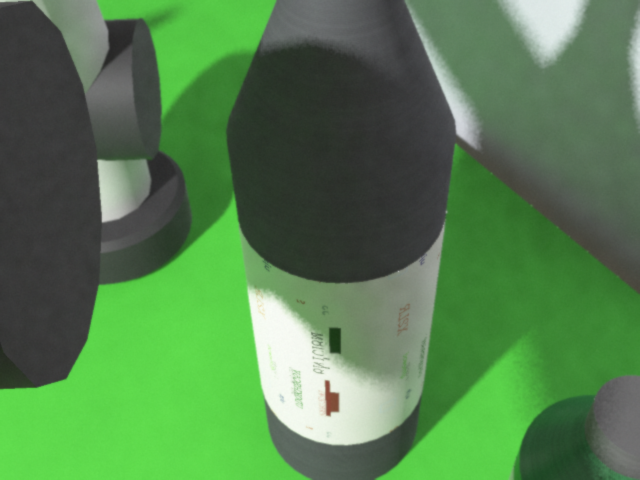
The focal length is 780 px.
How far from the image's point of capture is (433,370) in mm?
412

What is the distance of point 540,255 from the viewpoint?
46.4 cm

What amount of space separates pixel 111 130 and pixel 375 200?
197 mm

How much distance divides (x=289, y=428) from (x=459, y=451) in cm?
9.0

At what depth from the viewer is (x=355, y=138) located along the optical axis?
0.737ft

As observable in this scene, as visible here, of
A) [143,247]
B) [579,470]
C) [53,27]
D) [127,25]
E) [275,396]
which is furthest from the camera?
[143,247]

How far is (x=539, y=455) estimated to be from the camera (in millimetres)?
272

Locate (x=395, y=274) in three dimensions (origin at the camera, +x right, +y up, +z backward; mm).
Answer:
(25, -12, -263)

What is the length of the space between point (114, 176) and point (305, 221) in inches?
8.48

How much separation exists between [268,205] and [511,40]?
0.287m

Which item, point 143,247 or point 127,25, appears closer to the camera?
point 127,25

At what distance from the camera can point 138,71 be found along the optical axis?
0.389 metres

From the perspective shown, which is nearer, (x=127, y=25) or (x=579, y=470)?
(x=579, y=470)

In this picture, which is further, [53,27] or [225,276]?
[225,276]

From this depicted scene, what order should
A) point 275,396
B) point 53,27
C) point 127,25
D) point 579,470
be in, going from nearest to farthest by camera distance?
1. point 53,27
2. point 579,470
3. point 275,396
4. point 127,25

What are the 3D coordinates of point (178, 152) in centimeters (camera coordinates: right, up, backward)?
(-9.7, 6.0, -53.6)

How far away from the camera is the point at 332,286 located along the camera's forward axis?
0.261 meters

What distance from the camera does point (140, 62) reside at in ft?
1.295

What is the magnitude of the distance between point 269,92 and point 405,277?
3.19 inches

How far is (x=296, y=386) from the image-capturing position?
315 mm

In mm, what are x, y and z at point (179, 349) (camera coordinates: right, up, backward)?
(-76, -60, -425)

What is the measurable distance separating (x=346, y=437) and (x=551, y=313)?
0.526 feet

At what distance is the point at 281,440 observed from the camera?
1.196 feet
